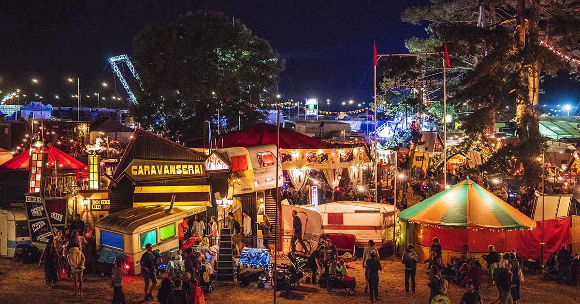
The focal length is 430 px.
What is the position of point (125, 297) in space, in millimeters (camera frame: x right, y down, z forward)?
(-4166, 3689, 10805)

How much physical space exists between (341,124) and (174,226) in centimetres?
3049

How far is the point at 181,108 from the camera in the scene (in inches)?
1027

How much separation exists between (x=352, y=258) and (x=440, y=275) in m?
6.03

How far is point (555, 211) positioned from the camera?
603 inches

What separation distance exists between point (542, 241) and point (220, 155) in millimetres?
11364

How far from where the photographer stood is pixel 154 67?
25000 mm

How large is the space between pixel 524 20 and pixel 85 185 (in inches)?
971

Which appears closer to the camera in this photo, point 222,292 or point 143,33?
point 222,292

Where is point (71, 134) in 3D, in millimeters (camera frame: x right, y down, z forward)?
(-19842, -1604, 38812)

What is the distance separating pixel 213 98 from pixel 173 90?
8.17 ft

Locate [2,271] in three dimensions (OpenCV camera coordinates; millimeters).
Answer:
(-8761, 3647, 13016)

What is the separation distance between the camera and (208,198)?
15961 millimetres

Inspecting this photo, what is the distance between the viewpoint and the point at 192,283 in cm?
819

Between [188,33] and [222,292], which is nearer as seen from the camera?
[222,292]

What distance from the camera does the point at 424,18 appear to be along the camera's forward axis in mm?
34688

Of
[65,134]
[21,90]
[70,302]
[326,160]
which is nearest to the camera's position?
[70,302]

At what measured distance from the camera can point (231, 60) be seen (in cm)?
2584

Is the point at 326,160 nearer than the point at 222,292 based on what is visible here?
No

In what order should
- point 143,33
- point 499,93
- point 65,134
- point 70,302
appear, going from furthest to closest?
point 65,134 > point 499,93 > point 143,33 > point 70,302

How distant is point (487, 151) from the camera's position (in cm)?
2914

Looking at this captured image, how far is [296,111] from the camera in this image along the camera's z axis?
2781 inches

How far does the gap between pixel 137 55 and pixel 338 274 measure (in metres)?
19.3
